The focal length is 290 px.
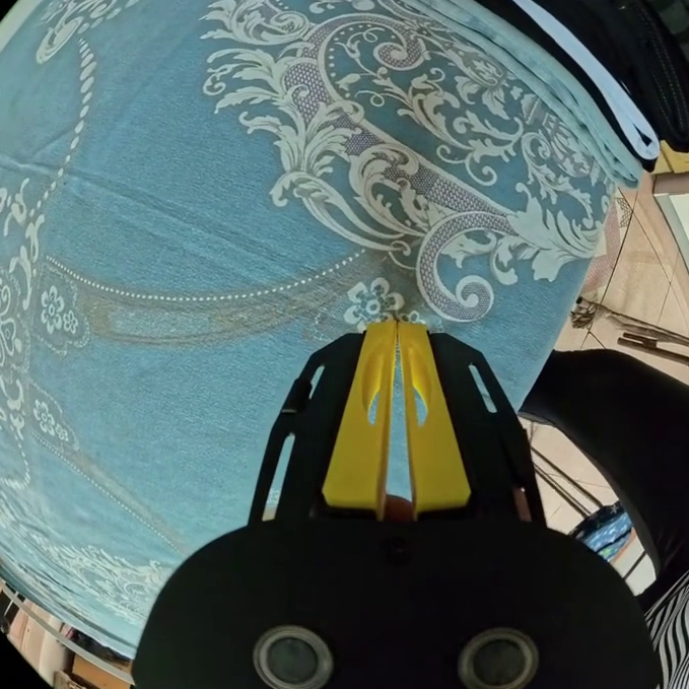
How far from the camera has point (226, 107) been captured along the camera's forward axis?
0.19 m

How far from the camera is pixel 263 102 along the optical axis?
192mm

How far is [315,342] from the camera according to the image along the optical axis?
248 millimetres

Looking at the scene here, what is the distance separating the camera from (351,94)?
0.19 metres

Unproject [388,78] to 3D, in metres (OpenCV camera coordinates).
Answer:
(0.028, -0.247, 0.193)

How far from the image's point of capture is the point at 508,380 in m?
0.25

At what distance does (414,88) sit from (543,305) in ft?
0.81

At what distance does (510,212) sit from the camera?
21.8cm

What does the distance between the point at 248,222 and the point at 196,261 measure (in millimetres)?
56

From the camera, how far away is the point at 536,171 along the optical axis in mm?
203

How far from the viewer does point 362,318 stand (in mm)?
246

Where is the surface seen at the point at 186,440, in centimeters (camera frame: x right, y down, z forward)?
(-16.7, 9.8, 26.6)

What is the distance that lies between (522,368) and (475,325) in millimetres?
72

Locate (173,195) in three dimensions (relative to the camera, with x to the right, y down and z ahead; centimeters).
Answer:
(-15.6, -12.6, 20.9)

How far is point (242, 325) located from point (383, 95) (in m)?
0.24

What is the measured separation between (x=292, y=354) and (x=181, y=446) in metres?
0.16

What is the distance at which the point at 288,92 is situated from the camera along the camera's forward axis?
0.19 m
